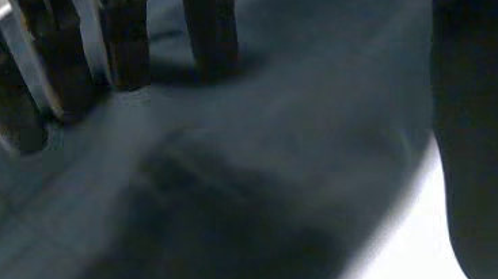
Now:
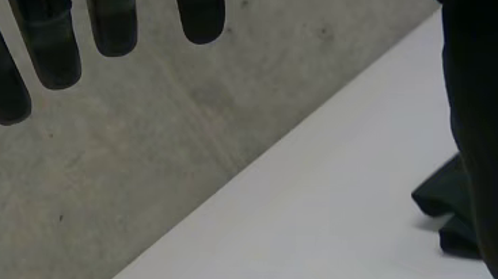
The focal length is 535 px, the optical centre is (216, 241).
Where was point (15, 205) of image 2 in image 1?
out of view
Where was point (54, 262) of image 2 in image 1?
out of view
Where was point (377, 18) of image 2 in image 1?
out of view
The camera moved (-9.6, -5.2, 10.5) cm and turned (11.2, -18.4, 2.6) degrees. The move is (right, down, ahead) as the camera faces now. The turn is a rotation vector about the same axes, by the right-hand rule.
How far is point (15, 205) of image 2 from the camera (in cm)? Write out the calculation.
In image 1: out of view, so can't triangulate
Depth by eye ≈ 62.3 cm
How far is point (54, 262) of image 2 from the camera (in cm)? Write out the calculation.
In image 1: out of view, so can't triangulate
Depth by eye ≈ 65.1 cm
